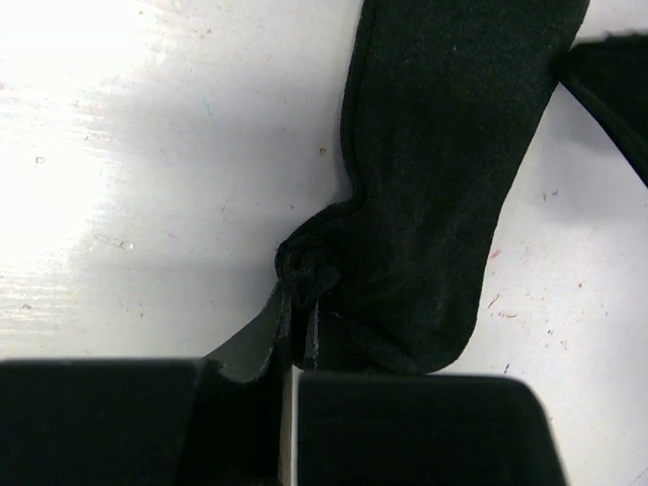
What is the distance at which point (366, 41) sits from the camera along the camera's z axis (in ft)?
0.44

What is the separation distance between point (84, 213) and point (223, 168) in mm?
46

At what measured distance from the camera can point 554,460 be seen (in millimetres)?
30

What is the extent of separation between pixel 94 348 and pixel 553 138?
8.23 inches

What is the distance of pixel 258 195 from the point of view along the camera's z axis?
14.1cm

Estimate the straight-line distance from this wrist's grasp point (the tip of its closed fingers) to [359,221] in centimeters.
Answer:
3.4

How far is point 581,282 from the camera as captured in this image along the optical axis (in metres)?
0.22

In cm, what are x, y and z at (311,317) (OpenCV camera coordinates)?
(-0.3, 1.9, 10.6)

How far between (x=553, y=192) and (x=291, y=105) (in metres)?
0.14

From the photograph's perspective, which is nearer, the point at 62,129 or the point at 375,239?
the point at 62,129

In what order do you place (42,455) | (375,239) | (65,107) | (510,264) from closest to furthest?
(42,455), (65,107), (375,239), (510,264)

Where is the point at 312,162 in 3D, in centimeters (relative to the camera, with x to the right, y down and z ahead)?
(-0.4, -3.0, 14.4)

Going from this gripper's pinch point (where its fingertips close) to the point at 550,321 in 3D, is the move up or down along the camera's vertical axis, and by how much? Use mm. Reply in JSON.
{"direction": "down", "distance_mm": 26}

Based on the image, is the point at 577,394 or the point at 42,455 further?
the point at 577,394

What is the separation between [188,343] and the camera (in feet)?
0.50

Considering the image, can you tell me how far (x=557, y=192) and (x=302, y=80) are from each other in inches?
5.44

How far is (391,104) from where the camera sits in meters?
0.14

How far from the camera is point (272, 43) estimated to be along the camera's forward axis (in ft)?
0.41

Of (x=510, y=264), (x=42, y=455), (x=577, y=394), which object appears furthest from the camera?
(x=577, y=394)

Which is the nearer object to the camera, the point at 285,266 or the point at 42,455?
the point at 42,455

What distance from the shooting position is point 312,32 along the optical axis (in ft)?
0.42

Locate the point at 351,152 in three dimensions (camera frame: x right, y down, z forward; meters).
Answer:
(0.011, -0.034, 0.145)

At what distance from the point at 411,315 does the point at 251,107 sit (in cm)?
11.1

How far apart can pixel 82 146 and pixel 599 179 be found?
0.23 m

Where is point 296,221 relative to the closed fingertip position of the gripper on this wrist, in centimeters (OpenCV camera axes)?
(-0.4, -2.7, 0.1)

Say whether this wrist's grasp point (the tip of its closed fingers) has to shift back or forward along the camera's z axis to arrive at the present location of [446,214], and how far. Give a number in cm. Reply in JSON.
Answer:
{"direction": "forward", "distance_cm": 1.9}

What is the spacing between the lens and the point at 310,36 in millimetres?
129
